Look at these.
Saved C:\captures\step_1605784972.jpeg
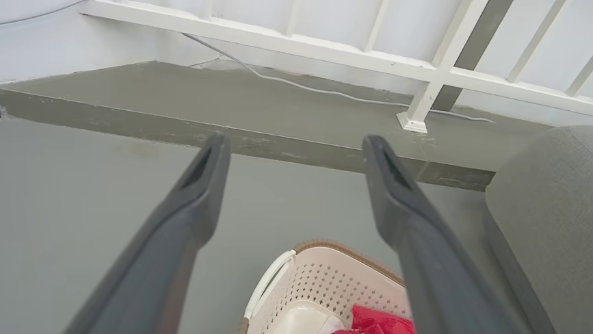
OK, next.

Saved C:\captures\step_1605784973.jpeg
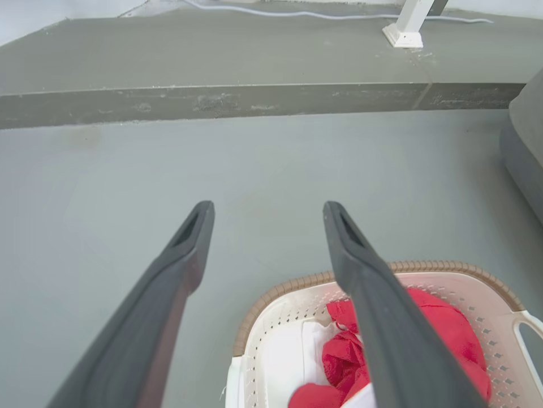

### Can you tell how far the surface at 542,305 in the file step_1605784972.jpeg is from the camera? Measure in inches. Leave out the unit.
22.5

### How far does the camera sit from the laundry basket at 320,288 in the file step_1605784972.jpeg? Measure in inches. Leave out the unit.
22.3

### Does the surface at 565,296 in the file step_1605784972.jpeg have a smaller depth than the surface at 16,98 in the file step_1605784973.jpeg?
No.

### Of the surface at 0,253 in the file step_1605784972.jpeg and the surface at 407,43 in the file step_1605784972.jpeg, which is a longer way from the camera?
surface at 407,43 in the file step_1605784972.jpeg

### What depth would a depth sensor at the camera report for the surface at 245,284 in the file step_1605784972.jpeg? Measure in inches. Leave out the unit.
23.5

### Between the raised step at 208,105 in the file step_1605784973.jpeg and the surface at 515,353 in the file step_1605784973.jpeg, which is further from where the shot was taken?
raised step at 208,105 in the file step_1605784973.jpeg

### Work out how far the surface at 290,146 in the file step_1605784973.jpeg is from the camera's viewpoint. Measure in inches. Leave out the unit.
20.8

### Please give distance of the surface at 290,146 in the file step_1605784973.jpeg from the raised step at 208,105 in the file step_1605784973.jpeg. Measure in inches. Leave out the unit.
6.8

